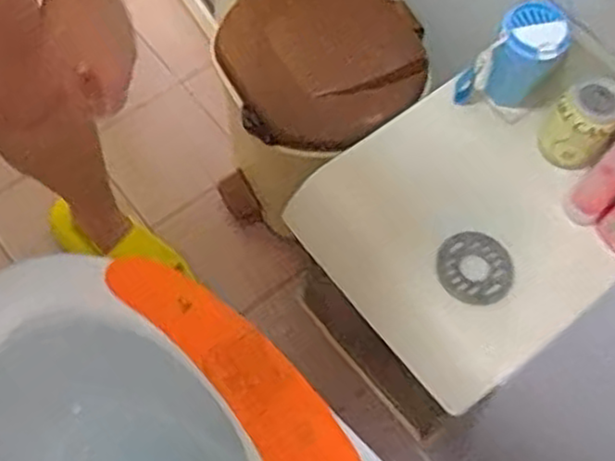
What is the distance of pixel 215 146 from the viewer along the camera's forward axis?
123.2cm

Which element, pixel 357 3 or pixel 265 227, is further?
pixel 265 227

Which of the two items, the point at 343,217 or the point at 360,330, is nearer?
the point at 343,217

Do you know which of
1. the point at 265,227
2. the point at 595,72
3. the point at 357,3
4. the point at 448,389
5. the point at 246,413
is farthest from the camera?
the point at 265,227

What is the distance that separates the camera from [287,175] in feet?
3.66

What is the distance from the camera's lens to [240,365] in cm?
67.9

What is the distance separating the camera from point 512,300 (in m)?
0.78

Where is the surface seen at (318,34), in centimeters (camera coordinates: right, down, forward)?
(1.3, -25.3, 96.9)

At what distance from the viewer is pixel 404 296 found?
0.79 metres

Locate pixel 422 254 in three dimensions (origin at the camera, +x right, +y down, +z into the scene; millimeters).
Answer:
(124, 26, 801)

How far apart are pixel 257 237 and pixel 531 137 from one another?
46.8 centimetres

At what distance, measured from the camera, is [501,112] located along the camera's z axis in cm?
89.0

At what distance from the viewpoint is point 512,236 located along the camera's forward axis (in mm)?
812

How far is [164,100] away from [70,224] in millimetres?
281

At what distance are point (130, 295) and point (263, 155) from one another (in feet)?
1.55

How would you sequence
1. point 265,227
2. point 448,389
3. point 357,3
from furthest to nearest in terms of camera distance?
point 265,227 > point 357,3 > point 448,389

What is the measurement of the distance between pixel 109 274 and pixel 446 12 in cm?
53.9

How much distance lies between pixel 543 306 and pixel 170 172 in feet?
2.21

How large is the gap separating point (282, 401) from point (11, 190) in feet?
2.40

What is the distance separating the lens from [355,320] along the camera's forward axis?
1.12 m

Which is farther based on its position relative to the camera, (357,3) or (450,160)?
(357,3)

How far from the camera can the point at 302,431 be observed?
651 mm

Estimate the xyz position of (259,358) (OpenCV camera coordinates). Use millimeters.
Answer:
(-45, 119, 681)
